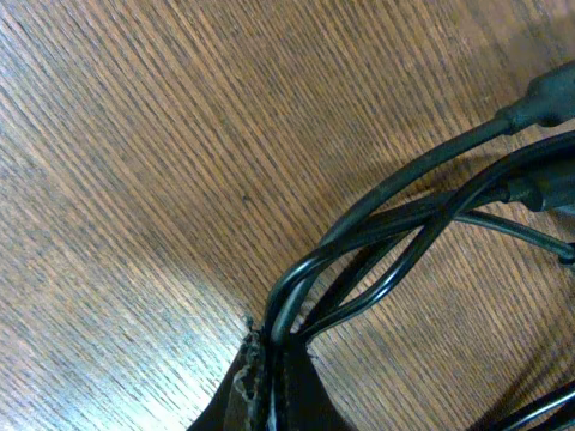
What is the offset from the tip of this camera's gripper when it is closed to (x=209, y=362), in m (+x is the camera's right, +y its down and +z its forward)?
(-0.019, 0.006, 0.010)

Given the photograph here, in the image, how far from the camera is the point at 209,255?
98 millimetres

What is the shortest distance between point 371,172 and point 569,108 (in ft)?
0.160

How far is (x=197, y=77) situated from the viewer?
0.292 ft

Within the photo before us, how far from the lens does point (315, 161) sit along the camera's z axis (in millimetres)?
97

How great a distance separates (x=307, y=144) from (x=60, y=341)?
0.263 feet

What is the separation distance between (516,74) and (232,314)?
9.6 centimetres

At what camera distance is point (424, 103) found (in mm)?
98

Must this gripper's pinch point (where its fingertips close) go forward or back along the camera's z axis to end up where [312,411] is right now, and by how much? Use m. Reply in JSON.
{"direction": "back", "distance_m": 0.035}

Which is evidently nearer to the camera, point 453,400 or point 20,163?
point 20,163

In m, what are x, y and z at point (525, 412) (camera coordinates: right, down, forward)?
(0.074, 0.061, 0.121)

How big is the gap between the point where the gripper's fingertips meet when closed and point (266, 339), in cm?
0.9

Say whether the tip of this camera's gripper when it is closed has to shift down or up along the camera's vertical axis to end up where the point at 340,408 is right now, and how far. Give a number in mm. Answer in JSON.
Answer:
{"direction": "down", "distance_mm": 23}

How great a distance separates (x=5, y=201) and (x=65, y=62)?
3.5cm

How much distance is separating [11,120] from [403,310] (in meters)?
0.109

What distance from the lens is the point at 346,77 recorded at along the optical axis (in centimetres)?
9.4

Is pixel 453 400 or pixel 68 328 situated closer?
pixel 68 328

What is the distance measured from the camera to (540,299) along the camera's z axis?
11.6 centimetres

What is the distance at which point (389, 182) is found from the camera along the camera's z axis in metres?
0.094

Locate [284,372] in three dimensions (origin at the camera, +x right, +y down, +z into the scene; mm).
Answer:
(-1, 29, 72)

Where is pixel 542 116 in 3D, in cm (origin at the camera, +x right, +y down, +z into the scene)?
(6.1, -2.4, 9.4)

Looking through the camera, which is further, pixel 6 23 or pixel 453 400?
pixel 453 400

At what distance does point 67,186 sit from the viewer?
90mm

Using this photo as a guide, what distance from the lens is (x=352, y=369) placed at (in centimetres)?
11.2
